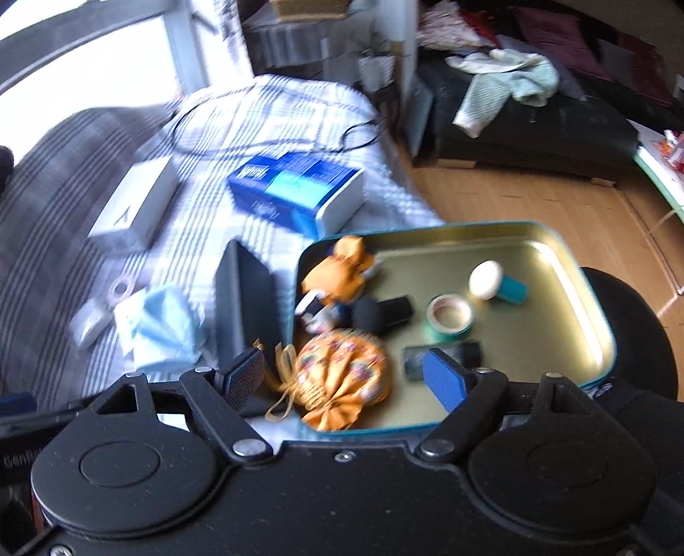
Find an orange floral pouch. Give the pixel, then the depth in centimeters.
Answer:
[342, 377], 23.2 centimeters

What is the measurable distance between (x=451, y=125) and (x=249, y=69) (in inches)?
26.88

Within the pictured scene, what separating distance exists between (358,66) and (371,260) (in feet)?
3.302

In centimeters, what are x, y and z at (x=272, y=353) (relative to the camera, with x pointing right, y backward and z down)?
(-6.1, -26.5, 6.4)

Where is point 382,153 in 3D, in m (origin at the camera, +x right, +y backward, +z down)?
(0.067, -0.522, -0.218)

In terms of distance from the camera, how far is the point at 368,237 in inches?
13.29

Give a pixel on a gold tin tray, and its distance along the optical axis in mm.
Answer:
(551, 256), 319 mm

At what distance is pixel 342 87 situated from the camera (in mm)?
721

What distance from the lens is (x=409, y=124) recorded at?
44.42 inches

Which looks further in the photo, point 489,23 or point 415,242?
point 489,23

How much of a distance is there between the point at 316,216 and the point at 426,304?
0.146 meters

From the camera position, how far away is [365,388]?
0.759ft

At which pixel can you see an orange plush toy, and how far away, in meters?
(342,269), 0.295 meters

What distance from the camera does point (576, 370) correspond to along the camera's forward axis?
0.789 feet

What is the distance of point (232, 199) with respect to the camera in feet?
1.348

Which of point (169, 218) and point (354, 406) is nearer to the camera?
point (354, 406)

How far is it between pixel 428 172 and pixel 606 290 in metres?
0.817

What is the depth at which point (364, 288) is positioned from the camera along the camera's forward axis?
1.083ft

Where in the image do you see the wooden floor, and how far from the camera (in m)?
(534, 200), 1.007 m

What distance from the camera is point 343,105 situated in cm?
63.2

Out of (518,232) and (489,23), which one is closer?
(518,232)
